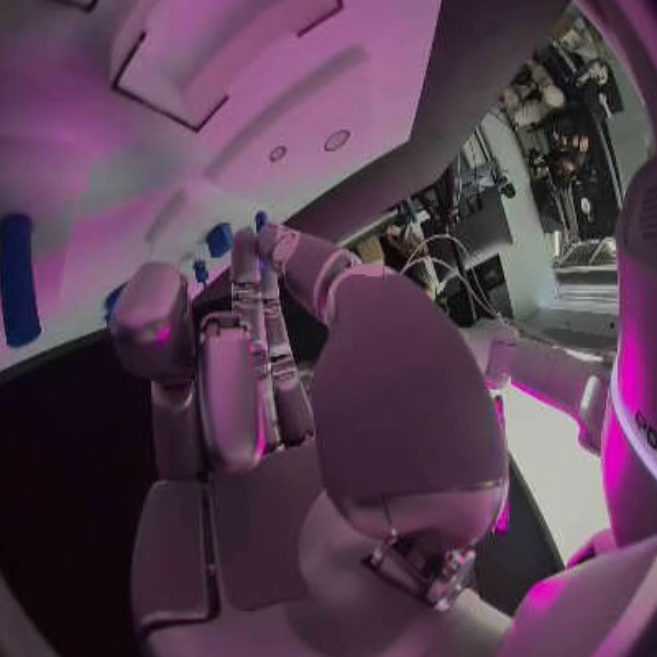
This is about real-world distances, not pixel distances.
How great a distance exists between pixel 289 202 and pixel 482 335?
41.7 cm

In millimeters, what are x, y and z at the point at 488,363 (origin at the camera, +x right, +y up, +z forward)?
(320, -60, 376)

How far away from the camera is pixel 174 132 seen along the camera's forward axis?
0.072 m

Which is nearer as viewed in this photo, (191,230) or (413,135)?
(191,230)

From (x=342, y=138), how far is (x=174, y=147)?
0.421 ft

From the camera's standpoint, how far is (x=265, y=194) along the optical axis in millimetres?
179

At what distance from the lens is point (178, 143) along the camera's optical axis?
7.9 centimetres

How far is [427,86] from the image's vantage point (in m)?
0.135

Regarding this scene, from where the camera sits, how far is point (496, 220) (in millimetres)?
1192

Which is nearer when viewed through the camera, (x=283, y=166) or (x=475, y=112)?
(x=283, y=166)

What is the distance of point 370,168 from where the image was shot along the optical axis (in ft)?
0.867

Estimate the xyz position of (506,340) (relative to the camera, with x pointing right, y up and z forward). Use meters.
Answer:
(0.361, -0.024, 0.366)

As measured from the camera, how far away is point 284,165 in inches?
5.93

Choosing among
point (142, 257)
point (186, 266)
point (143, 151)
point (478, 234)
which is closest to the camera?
point (143, 151)

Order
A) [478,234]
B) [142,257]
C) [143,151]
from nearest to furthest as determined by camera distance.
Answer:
[143,151] → [142,257] → [478,234]

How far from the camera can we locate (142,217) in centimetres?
10.3

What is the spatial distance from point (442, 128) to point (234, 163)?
0.921 feet

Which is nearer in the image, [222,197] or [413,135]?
[222,197]

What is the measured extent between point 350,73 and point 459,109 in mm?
200

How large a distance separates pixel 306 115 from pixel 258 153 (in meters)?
0.037

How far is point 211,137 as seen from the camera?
3.49 inches

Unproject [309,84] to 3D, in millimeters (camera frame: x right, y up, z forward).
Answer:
(-9, 104, 89)

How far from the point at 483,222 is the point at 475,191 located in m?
0.197
